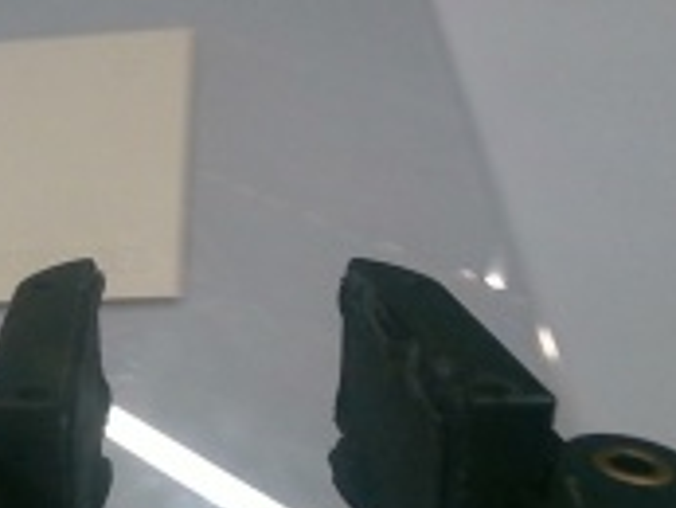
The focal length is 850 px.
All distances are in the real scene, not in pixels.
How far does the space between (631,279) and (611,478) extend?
17.2 cm

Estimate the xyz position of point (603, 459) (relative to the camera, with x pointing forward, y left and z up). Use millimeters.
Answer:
(75, -21, -17)

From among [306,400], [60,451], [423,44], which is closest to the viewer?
[60,451]

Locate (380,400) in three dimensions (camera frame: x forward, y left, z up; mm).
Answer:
(89, -4, -15)

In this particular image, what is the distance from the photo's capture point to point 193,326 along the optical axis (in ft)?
0.708

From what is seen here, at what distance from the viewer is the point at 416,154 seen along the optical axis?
0.269 meters

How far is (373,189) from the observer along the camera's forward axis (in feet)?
0.843

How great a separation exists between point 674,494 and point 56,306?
5.9 centimetres

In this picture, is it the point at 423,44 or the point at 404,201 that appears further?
the point at 423,44

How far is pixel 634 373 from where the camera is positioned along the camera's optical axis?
0.215 m

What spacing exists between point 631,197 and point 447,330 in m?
0.186

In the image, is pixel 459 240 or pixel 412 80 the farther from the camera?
pixel 412 80

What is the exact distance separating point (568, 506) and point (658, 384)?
0.152m

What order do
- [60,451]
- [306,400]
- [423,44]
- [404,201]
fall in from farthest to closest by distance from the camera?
[423,44], [404,201], [306,400], [60,451]

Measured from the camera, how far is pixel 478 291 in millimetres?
230

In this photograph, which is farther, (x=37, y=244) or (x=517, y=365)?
(x=37, y=244)

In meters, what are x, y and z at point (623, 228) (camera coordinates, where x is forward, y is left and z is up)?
(0.250, -0.074, 0.007)

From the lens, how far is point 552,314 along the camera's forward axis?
22.6 cm

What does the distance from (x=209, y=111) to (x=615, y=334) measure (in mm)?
140

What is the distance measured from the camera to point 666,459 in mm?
76

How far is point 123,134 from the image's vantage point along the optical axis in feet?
0.889

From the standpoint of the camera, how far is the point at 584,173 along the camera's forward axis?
266 millimetres

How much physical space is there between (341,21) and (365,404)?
0.821 ft
